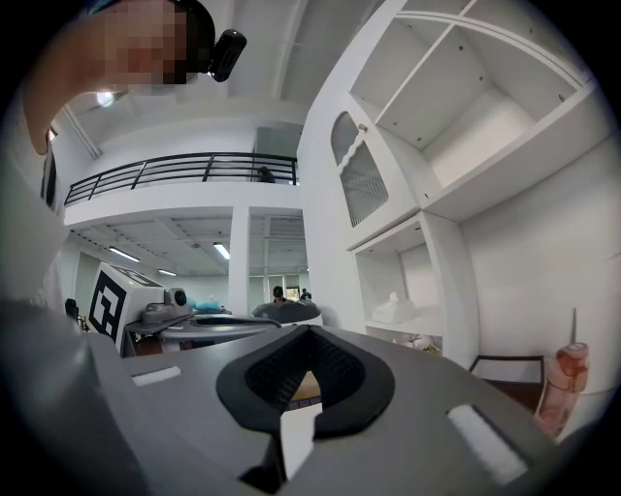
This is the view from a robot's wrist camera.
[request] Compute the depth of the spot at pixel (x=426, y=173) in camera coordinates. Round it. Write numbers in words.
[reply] One foot.
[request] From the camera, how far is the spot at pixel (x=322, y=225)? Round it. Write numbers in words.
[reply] Five feet.
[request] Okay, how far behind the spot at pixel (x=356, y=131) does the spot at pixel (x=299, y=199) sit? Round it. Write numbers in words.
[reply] Six feet.
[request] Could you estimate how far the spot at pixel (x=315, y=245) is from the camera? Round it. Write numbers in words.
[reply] Five feet.
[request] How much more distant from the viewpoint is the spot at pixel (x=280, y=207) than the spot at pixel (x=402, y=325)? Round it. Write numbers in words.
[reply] Six feet.
